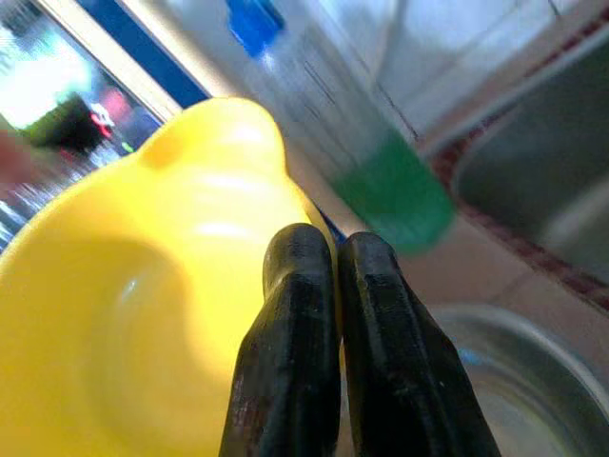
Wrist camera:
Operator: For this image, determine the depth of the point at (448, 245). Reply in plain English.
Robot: The camera is separated from the point at (448, 245) by 261 mm.
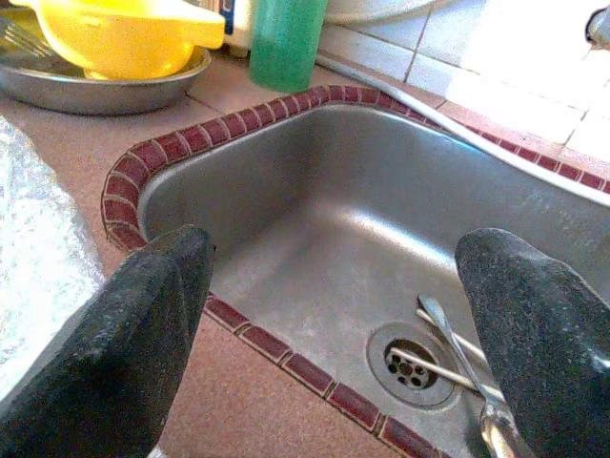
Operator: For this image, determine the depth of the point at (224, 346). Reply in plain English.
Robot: The camera is separated from the point at (224, 346) by 133 mm.
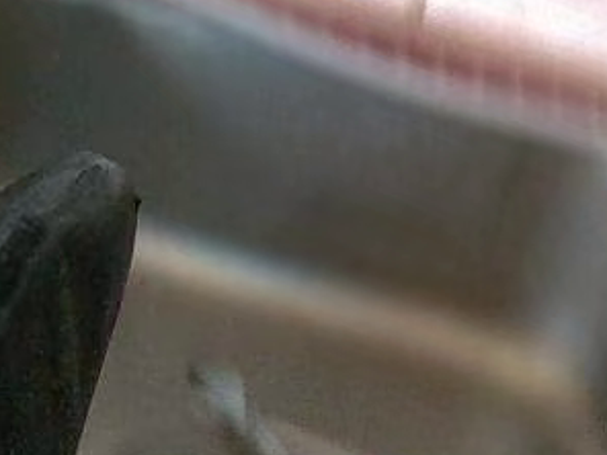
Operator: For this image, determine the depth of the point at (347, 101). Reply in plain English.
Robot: The camera is separated from the point at (347, 101) by 381 mm.
